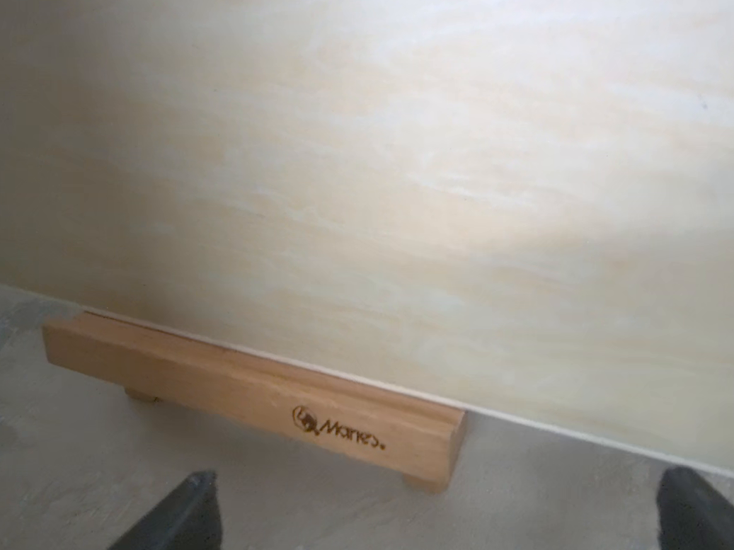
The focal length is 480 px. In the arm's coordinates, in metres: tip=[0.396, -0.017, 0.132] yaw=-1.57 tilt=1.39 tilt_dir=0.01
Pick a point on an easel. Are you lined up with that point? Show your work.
Easel: pixel (387, 429)
Going straight down, the gripper lands: below the picture
Error right in the picture ~ -0.022 m
Error up in the picture ~ 0.050 m
Picture right, in the arm's axes = (cos(yaw), sin(yaw)) = (cos(-1.57), sin(-1.57)) = (0.001, -1.000)
Picture up, in the arm's axes = (-sin(yaw), cos(yaw)) = (1.000, 0.001)
Move = error right * picture right + error up * picture up = -0.022 * (0.001, -1.000) + 0.050 * (1.000, 0.001) = (0.050, 0.022) m
Target = tip + move = (0.396, -0.017) + (0.050, 0.022) = (0.446, 0.005) m
Distance to move = sqrt(0.050**2 + 0.022**2) = 0.055 m
Lined up (within 0.02 m)? 0.055 >= 0.02, so no
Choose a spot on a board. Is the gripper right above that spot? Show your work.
Board: pixel (548, 119)
Going straight down, the gripper lands: below the picture
Error right in the picture ~ 0.034 m
Error up in the picture ~ 0.087 m
Picture right, in the arm's axes = (cos(yaw), sin(yaw)) = (cos(-1.57), sin(-1.57)) = (0.001, -1.000)
Picture up, in the arm's axes = (-sin(yaw), cos(yaw)) = (1.000, 0.001)
Move = error right * picture right + error up * picture up = 0.034 * (0.001, -1.000) + 0.087 * (1.000, 0.001) = (0.087, -0.034) m
Target = tip + move = (0.396, -0.017) + (0.087, -0.034) = (0.483, -0.051) m
Distance to move = sqrt(0.087**2 + (-0.034)**2) = 0.093 m
Lined up (within 0.02 m)? 0.093 >= 0.02, so no
